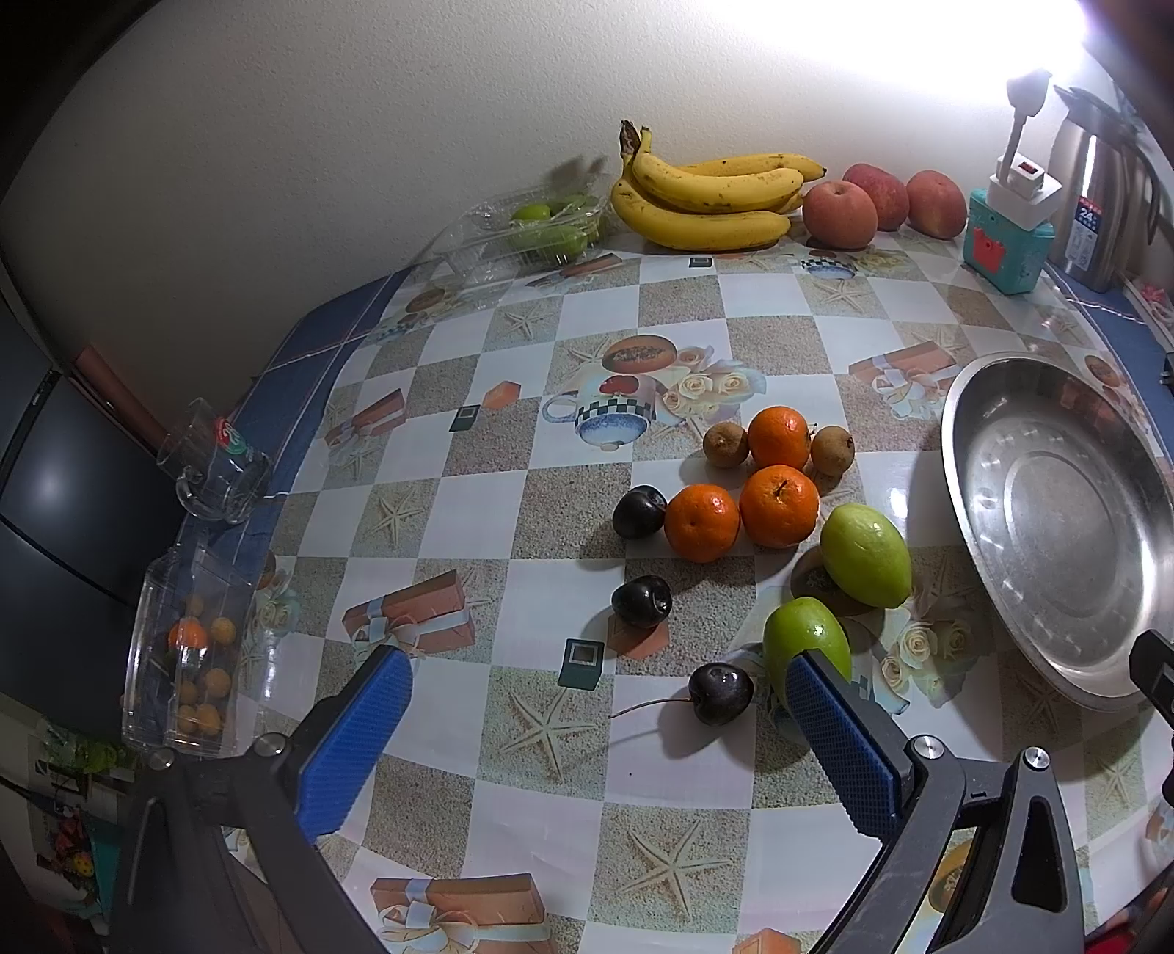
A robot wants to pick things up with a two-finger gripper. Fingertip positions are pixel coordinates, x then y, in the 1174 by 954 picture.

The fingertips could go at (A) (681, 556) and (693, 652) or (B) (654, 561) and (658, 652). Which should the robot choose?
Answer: B

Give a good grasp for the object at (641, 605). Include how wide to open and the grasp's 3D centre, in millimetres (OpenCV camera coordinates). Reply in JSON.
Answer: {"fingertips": [[636, 658], [657, 557]], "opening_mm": 52, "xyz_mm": [25, 43, 211]}

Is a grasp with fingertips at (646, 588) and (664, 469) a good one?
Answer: No

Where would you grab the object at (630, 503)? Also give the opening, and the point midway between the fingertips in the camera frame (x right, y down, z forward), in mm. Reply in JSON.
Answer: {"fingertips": [[725, 590], [732, 472]], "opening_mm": 66, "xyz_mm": [67, 5, 216]}

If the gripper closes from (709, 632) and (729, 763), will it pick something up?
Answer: Yes

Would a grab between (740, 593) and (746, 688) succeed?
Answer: No

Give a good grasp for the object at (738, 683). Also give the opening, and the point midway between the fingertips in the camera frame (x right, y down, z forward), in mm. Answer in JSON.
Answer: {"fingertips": [[664, 693], [776, 699]], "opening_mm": 50, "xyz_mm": [55, 79, 182]}

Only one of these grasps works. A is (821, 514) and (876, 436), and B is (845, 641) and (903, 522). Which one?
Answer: B

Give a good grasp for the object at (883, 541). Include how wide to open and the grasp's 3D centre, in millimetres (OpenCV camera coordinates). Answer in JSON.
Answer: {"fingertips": [[802, 591], [919, 569]], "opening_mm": 64, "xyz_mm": [127, 30, 184]}

